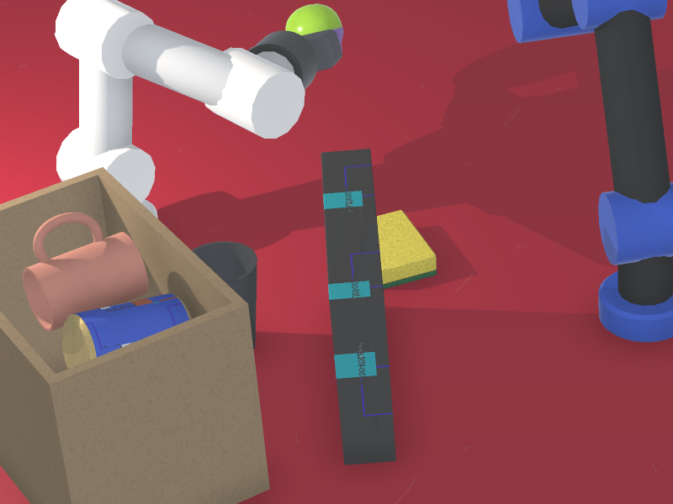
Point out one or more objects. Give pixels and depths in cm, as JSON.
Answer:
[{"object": "box", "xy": [357, 307], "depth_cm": 201.5}]

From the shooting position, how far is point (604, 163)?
2.544m

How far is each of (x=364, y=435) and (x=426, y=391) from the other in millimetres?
131

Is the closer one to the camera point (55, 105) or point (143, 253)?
point (143, 253)

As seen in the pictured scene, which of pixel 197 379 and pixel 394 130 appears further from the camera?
pixel 394 130

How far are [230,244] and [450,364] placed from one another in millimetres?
262

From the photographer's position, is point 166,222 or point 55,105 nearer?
point 166,222

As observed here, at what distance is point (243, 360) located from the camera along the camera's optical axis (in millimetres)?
2004

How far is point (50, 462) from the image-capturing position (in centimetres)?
198.5

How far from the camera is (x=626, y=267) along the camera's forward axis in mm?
2230

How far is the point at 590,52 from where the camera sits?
2.766m

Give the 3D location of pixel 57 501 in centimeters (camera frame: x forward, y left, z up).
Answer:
(201.4, 25.9, -23.2)

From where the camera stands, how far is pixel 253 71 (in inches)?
90.15

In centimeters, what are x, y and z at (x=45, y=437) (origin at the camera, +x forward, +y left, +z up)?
(196.9, 26.4, -16.8)

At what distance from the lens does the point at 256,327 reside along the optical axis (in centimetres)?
232.2

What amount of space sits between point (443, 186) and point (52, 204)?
54.4 centimetres

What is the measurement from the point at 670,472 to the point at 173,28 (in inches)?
43.76

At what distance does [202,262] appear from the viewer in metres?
2.037
